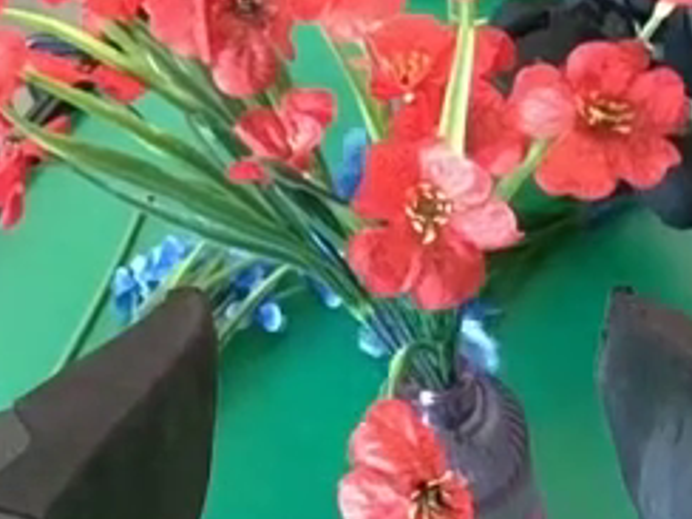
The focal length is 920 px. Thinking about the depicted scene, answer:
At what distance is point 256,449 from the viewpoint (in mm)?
481

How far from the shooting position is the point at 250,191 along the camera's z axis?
0.27 metres

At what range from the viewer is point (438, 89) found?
0.20 m

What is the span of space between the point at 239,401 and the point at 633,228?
24.2 centimetres

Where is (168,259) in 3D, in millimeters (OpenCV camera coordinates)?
(-104, -1, 538)

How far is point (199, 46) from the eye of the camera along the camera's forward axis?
212mm

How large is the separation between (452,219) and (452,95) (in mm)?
28

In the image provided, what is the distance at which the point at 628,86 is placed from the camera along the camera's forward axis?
19.3 cm

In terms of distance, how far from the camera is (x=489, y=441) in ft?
1.14

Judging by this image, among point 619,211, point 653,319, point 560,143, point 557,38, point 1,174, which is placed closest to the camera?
point 653,319

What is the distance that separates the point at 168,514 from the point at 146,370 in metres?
0.01

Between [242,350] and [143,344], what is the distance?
17.30 inches

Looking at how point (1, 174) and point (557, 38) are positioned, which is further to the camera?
point (557, 38)

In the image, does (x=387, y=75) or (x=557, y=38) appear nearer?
(x=387, y=75)

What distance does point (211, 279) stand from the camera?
52.0 cm

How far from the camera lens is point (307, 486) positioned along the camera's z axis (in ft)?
1.51

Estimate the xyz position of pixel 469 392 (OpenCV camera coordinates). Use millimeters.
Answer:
(45, 48, 343)

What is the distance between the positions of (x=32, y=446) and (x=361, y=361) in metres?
0.44

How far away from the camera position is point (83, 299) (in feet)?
1.89

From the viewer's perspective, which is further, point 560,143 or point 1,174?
point 1,174

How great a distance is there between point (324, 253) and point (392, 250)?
98mm

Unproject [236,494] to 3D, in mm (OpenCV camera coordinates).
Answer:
(-54, 115, 465)

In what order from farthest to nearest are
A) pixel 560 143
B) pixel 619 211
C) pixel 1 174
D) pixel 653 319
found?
pixel 619 211, pixel 1 174, pixel 560 143, pixel 653 319
